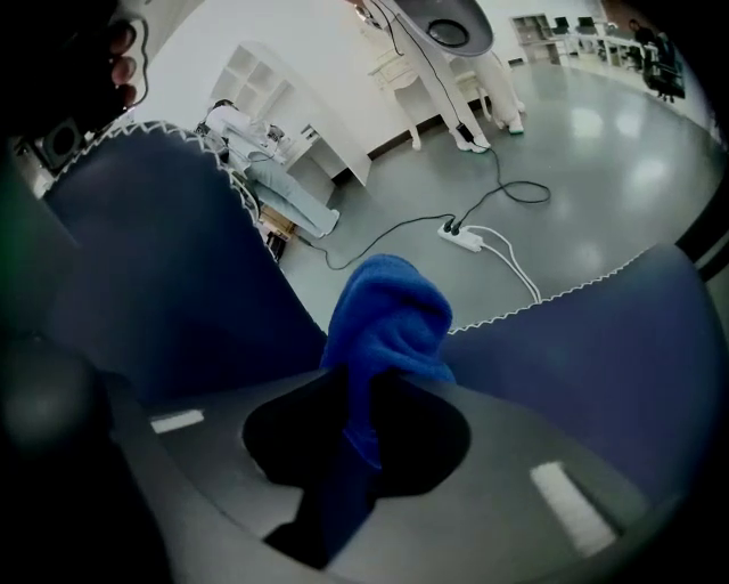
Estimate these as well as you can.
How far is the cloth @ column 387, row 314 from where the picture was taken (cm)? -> 9.7 centimeters
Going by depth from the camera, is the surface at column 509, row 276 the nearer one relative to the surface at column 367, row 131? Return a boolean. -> True
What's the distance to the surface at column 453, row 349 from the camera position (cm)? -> 15.1 centimeters
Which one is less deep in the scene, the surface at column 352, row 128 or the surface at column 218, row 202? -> The surface at column 218, row 202
